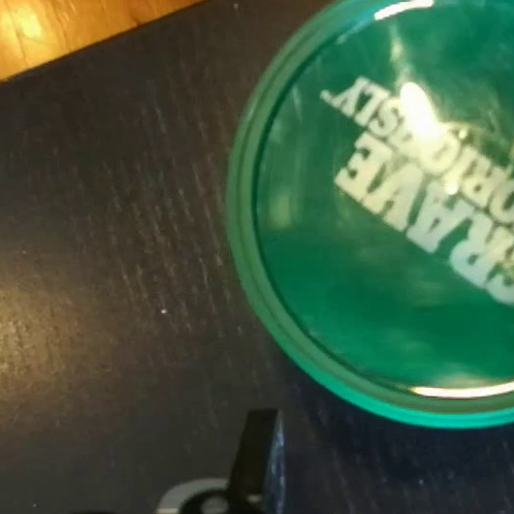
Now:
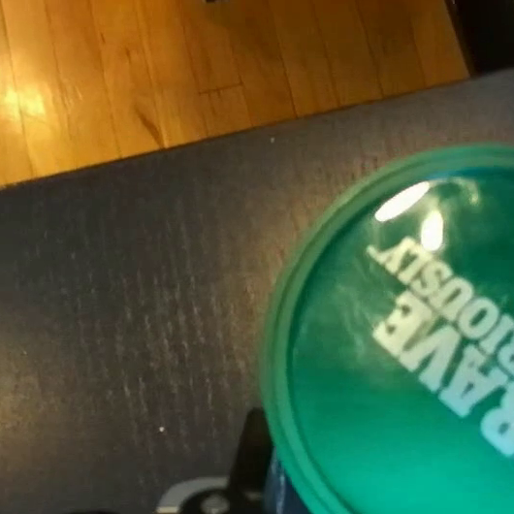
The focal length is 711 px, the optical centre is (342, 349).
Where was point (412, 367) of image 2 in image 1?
[377, 209]
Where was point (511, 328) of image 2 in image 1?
[474, 158]
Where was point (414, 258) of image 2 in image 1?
[369, 98]
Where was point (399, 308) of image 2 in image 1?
[358, 151]
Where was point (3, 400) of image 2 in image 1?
[11, 299]
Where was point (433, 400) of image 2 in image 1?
[401, 239]
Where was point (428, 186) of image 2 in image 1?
[378, 20]
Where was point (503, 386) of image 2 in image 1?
[470, 218]
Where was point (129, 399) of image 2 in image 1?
[129, 286]
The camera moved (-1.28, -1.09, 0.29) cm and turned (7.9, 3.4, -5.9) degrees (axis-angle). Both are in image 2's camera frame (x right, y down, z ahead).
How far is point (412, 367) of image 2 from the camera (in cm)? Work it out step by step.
In image 1: (377, 209)
Lens distortion: small
Corrected for the turn = (377, 209) rotated by (-7.9, -3.4, 5.9) degrees = (343, 311)
Shift in x = 343 - 412 = -69 px
Pixels from centre = 343 - 342 = 1 px
Depth = (focal length · move right - pixels from centre · move ahead) / shift = (711 · (-1.28) - 1 · 0.29) / (-69) = (-910.08 - 0.29) / (-69) = -910.37 / (-69) = 13.2 cm
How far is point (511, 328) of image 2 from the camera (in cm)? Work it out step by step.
In image 1: (474, 158)
Lens distortion: small
Corrected for the turn = (474, 158) rotated by (-7.9, -3.4, 5.9) degrees = (441, 273)
Shift in x = 441 - 511 = -70 px
Pixels from centre = 441 - 342 = 99 px
Depth = (focal length · move right - pixels from centre · move ahead) / shift = (711 · (-1.28) - 99 · 0.29) / (-70) = (-910.08 - 28.71) / (-70) = -938.79 / (-70) = 13.4 cm
